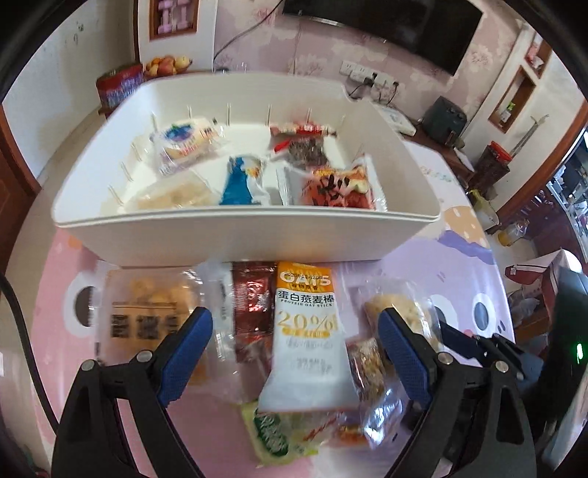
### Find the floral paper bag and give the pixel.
not in frame

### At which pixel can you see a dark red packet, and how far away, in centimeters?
(253, 305), 16.7 cm

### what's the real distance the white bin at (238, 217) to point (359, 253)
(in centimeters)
approximately 11.8 cm

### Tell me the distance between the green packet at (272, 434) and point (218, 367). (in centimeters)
approximately 6.3 cm

